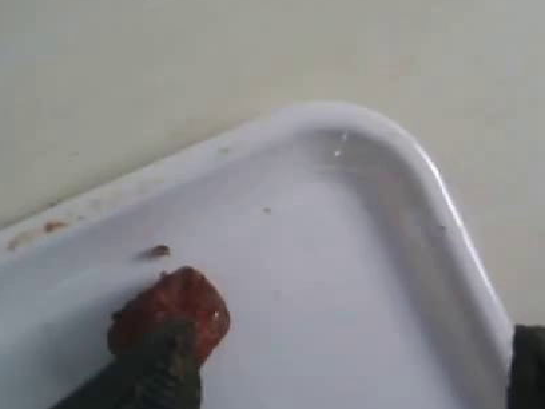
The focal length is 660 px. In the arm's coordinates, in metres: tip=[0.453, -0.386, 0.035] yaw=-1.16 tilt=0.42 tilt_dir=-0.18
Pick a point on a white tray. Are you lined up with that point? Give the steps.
White tray: pixel (354, 378)
Where the gripper would land: (316, 320)
Error right in the picture ≈ 0.010 m
Error up in the picture ≈ -0.015 m
Picture right, in the arm's axes = (cos(yaw), sin(yaw)) = (cos(-1.16), sin(-1.16)) = (0.399, -0.917)
Picture up, in the arm's axes = (-sin(yaw), cos(yaw)) = (0.917, 0.399)
Move = error right × picture right + error up × picture up = 0.010 × (0.399, -0.917) + (-0.015) × (0.917, 0.399) = (-0.010, -0.015) m
Target = tip + move = (0.453, -0.386) + (-0.010, -0.015) = (0.443, -0.401) m
Distance to move = √((-0.010)² + (-0.015)²) = 0.018 m
Lined up (within 0.02 m)? 0.018 < 0.02, so yes
